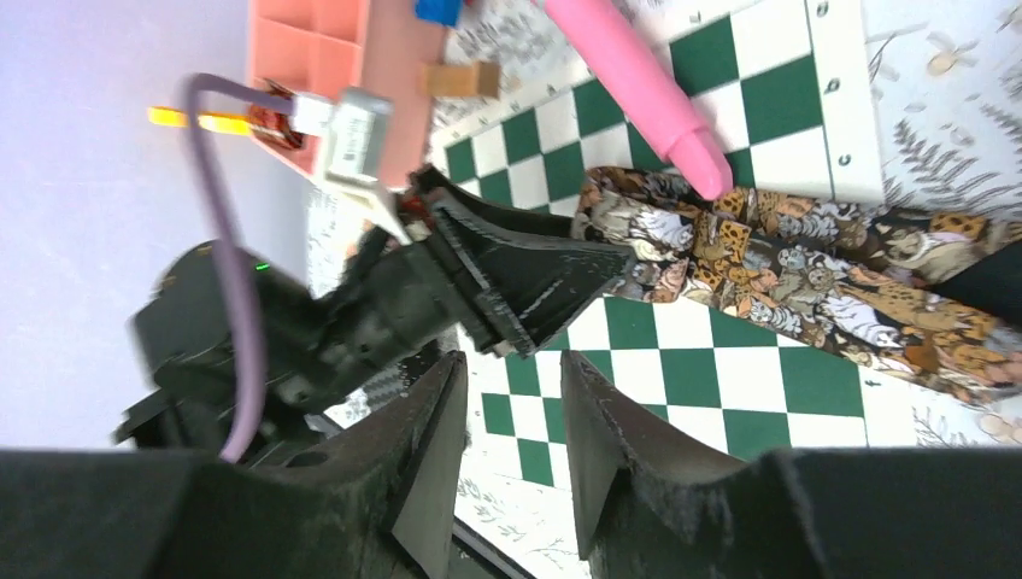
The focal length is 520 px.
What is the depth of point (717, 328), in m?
0.310
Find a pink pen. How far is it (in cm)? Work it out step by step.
Position in the image: (655, 103)
Opposite edges: (619, 104), (662, 70)
Apparent size = √((662 - 619)² + (104 - 70)²) = 55 px
Real size ≈ 3.0 cm
Depth = focal length · real size / apparent size = 520 · 3.0 / 55 = 28.4 cm
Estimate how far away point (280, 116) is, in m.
0.514
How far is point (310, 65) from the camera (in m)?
0.524
